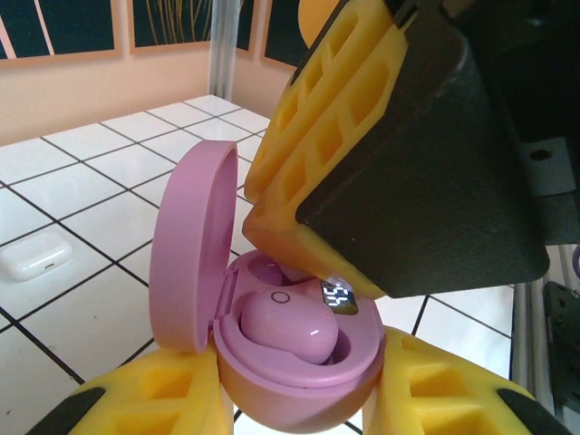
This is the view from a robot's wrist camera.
Between point [360, 261] and point [114, 332], the one closer to the camera is point [360, 261].
The distance from the camera to point [512, 73] is 47 mm.
Comparing how far point [298, 375] and point [246, 161] are from the camera, the farther is point [246, 161].
